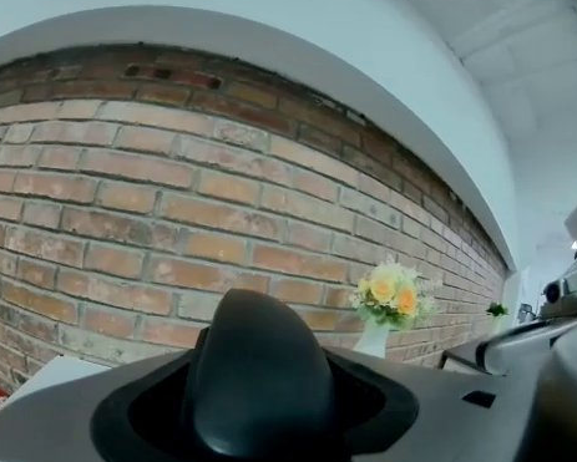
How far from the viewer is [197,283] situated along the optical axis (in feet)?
0.953

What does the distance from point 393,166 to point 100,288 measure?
0.760 metres

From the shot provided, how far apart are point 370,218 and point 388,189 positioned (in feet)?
0.382

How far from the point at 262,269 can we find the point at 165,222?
195mm

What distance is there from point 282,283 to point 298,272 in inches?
1.61

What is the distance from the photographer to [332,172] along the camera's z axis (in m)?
0.433

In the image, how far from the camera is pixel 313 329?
38.1cm

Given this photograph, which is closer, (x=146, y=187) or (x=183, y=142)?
(x=146, y=187)

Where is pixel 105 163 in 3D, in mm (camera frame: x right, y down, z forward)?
(-315, -136, 236)

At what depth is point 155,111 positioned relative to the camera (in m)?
0.281

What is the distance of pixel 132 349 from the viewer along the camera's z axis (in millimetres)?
222

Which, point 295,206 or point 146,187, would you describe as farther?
point 295,206

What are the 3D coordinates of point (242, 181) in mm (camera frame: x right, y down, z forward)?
(-84, -95, 343)

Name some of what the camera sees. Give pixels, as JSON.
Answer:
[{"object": "handset", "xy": [259, 371]}]

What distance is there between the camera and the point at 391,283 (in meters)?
0.283

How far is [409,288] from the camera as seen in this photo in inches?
10.89

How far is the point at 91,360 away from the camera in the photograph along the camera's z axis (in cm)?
17.9

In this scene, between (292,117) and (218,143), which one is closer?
(218,143)
